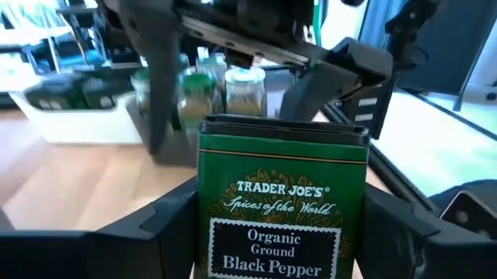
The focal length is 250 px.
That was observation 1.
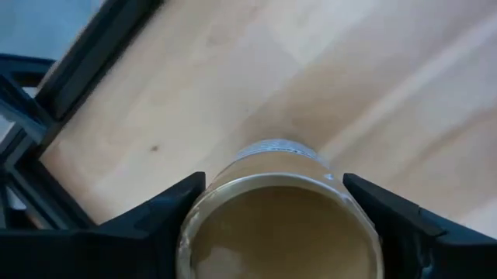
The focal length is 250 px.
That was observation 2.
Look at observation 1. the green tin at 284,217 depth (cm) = 8
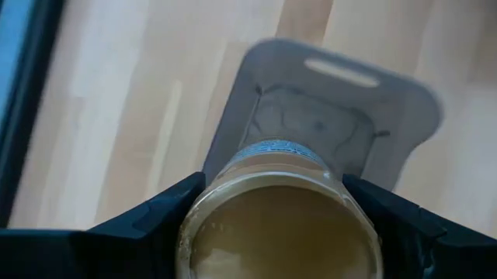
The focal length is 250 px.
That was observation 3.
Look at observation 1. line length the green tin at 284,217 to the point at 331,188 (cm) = 2
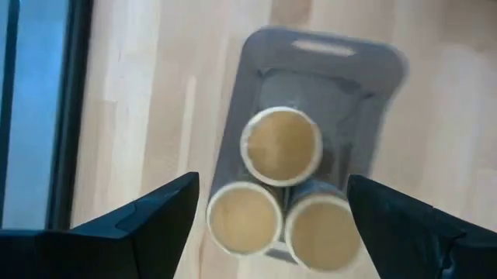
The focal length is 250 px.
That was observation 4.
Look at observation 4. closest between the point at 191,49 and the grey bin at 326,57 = grey bin at 326,57
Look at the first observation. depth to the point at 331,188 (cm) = 8
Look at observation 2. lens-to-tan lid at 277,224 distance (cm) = 8
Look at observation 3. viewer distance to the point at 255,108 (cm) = 26
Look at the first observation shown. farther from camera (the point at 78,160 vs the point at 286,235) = point at 78,160
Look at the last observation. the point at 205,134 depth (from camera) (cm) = 31
